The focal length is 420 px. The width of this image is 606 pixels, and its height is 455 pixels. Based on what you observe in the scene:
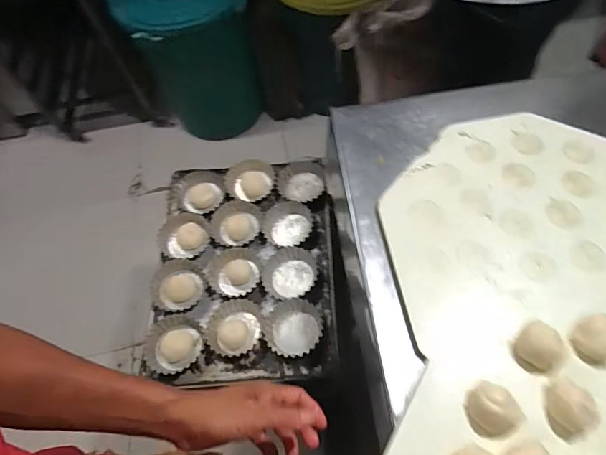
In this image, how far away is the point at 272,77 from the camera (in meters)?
1.583

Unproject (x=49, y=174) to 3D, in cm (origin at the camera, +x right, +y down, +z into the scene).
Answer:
(-104.7, -22.2, 181.1)

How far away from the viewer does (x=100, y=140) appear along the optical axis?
1.844 m

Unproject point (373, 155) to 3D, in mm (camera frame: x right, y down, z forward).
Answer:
(107, -107, 613)

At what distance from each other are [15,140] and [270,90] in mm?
1120

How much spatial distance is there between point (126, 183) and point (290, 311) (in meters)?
1.316

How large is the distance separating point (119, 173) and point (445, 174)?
1569mm

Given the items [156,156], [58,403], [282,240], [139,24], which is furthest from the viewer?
[156,156]

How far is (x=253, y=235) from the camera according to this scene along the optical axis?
32.05 inches

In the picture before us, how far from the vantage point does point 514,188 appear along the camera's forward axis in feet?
1.812

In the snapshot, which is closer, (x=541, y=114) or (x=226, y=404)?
(x=226, y=404)

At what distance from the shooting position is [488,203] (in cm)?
53.8

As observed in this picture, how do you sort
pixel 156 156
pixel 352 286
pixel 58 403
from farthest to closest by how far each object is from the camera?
pixel 156 156 > pixel 352 286 > pixel 58 403

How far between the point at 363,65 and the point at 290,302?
0.882m

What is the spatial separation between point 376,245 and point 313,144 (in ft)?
4.154

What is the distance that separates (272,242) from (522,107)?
48.9cm

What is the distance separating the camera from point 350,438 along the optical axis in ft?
3.523

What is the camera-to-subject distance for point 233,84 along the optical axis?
1.632 m

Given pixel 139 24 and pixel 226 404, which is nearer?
pixel 226 404

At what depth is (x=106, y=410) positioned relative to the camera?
0.387 meters

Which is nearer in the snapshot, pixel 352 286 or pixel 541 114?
pixel 541 114

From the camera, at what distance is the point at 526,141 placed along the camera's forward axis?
58.1cm

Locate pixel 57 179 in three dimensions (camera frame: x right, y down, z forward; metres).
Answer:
(-1.016, -0.201, 1.807)
